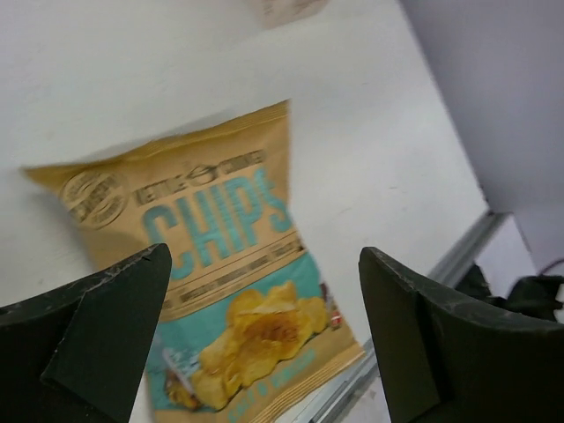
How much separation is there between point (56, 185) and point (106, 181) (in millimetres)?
32

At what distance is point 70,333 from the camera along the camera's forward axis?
3.15 inches

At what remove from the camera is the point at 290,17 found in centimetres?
43.3

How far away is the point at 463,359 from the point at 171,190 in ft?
0.718

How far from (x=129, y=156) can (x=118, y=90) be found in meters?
0.104

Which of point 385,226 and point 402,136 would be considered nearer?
point 385,226

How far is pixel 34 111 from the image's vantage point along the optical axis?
10.99 inches

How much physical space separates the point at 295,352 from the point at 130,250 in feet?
0.525

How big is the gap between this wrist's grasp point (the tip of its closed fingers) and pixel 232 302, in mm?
120

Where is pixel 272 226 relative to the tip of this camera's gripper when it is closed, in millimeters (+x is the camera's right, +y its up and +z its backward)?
(3, 8, -124)

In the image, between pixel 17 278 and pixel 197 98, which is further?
pixel 197 98

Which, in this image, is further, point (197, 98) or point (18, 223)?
point (197, 98)

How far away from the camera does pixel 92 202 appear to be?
238 millimetres

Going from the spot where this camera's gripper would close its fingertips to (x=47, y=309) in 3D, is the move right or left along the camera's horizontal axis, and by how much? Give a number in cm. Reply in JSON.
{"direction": "left", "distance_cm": 4.7}

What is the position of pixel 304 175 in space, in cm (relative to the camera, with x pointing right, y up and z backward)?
(3.5, 4.7, -42.2)

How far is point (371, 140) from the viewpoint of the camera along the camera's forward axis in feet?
1.646

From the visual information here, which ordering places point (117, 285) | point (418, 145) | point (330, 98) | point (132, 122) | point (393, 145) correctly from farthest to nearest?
point (418, 145)
point (393, 145)
point (330, 98)
point (132, 122)
point (117, 285)

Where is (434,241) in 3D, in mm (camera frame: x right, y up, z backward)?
(251, -43, -544)

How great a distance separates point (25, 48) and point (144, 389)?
300 millimetres

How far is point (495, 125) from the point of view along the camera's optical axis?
0.635 metres

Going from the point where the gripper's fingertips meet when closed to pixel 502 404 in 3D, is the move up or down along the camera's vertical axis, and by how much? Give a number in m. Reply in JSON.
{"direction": "down", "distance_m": 0.017}

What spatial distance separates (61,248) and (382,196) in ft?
1.301

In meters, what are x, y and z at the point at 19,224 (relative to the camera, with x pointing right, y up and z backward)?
(-0.195, -0.007, -0.262)

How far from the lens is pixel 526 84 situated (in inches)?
22.75

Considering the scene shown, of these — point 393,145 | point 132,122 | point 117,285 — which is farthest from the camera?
point 393,145

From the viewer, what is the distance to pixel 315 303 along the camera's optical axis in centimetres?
30.3

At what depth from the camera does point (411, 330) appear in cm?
9.2
